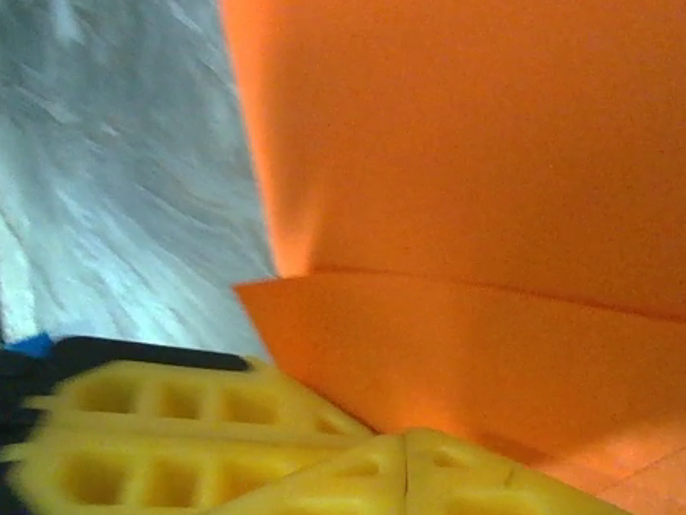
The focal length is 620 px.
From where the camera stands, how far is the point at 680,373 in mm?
68

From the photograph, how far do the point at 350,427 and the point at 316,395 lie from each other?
1.1 centimetres

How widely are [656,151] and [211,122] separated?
0.328ft

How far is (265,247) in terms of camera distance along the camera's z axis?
13.7cm

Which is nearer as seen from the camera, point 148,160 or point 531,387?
point 531,387

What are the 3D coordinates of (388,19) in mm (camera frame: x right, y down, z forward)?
(7, -34, 86)

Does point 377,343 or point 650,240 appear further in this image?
point 377,343

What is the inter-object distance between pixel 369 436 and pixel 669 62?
85 millimetres

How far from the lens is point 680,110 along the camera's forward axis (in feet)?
0.19

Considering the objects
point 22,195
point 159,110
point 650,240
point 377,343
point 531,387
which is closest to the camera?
point 650,240

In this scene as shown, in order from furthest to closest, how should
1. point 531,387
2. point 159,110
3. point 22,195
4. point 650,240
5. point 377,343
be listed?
1. point 22,195
2. point 159,110
3. point 377,343
4. point 531,387
5. point 650,240

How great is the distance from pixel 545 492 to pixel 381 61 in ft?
0.20

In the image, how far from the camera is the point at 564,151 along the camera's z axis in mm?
71

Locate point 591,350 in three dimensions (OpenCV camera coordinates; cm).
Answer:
(3.2, 1.2, 7.7)

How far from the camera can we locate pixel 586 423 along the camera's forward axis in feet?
0.27

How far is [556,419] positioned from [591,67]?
48mm

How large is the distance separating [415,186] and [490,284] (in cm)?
1.9

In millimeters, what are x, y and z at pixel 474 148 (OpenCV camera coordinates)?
(18, -15, 82)

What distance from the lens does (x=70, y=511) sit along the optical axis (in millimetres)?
94

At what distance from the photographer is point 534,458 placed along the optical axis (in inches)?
3.57

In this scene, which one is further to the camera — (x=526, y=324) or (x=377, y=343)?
(x=377, y=343)

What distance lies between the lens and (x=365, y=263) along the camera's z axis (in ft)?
0.35

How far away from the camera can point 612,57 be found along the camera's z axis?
6.3cm
